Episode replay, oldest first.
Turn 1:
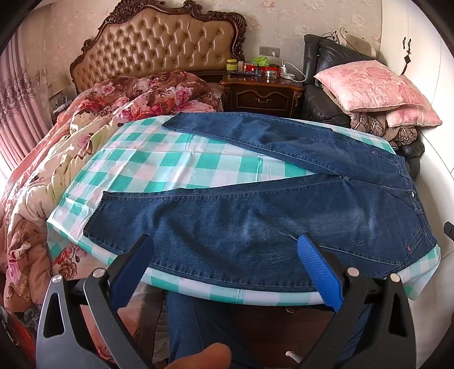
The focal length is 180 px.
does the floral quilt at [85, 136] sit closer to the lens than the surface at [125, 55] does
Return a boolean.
True

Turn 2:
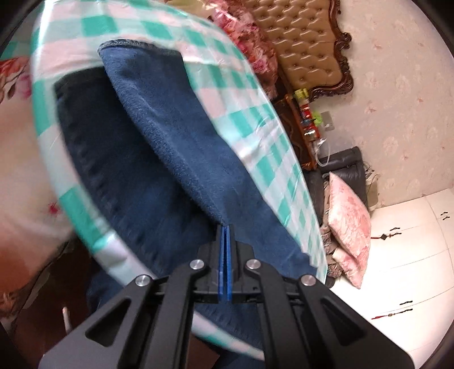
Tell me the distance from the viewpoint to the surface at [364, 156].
Approximately 1261 mm

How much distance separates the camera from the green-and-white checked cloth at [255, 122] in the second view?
Approximately 402 mm

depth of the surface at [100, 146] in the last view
Approximately 121 mm

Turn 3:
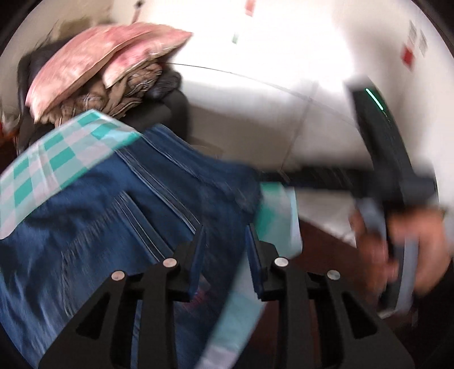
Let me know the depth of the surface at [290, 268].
Approximately 67 mm

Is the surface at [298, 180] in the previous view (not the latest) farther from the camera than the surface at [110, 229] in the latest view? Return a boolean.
True

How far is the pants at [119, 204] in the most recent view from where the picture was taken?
Approximately 160 mm

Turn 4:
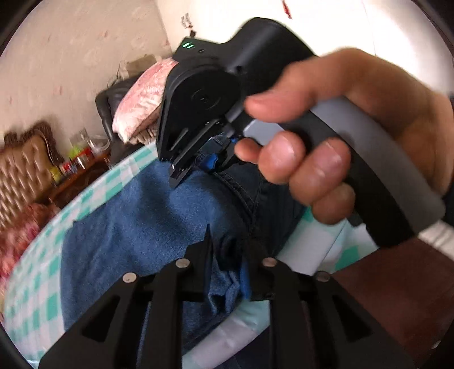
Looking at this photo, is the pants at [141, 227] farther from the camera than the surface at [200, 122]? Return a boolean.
True

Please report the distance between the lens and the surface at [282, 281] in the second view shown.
Approximately 66 mm

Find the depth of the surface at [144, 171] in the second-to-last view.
Approximately 184 mm

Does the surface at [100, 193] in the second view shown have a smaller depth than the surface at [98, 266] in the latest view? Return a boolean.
True

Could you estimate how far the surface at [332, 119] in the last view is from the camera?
Approximately 61 mm

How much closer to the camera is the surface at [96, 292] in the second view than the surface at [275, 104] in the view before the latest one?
621 mm

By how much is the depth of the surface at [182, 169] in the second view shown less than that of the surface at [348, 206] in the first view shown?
181 mm

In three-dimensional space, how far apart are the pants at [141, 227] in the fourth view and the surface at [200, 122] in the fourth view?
Approximately 132 mm

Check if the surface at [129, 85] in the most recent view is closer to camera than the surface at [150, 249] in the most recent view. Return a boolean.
False

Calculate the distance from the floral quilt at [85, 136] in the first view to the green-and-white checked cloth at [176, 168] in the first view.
Approximately 660 mm

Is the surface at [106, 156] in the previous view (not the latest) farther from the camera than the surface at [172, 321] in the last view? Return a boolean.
True

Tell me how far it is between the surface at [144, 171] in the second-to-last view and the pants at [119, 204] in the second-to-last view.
Approximately 48 mm

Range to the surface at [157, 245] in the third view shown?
Approximately 142 mm

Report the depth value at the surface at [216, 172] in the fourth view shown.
Approximately 184 mm

